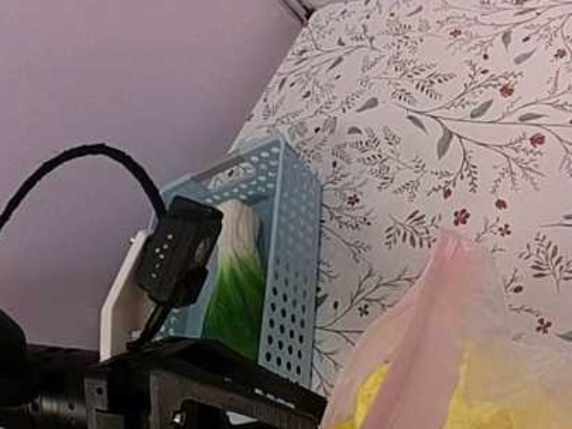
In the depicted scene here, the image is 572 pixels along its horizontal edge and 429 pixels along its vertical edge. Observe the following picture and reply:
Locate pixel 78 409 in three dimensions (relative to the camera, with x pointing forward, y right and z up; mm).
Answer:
(216, -106, -98)

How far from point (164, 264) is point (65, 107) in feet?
1.540

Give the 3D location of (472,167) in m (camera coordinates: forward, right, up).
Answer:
(0.438, 0.178, 0.047)

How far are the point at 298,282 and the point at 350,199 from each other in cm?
11.7

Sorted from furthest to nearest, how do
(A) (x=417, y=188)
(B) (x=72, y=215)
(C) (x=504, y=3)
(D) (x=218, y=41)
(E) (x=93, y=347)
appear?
(D) (x=218, y=41) > (E) (x=93, y=347) > (B) (x=72, y=215) > (C) (x=504, y=3) > (A) (x=417, y=188)

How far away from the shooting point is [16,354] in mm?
212

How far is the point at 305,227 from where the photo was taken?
1.612 feet

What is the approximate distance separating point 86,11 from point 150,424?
1.907 feet

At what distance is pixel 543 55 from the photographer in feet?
1.450

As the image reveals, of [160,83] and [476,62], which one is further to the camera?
[160,83]

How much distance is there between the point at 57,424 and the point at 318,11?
28.61 inches

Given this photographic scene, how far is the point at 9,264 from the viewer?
22.31 inches

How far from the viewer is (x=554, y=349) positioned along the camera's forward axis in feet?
1.022

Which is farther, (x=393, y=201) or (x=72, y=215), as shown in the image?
(x=72, y=215)

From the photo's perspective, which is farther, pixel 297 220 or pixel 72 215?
pixel 72 215

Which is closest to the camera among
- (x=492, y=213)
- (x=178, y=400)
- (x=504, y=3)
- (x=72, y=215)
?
(x=178, y=400)

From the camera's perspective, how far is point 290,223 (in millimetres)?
465

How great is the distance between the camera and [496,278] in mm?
358

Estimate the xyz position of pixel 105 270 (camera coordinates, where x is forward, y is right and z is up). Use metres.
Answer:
(0.666, -0.264, -0.079)

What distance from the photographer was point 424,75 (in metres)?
0.537

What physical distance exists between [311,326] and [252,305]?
0.201 ft

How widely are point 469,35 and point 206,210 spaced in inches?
17.41

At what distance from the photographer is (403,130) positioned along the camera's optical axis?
516 mm
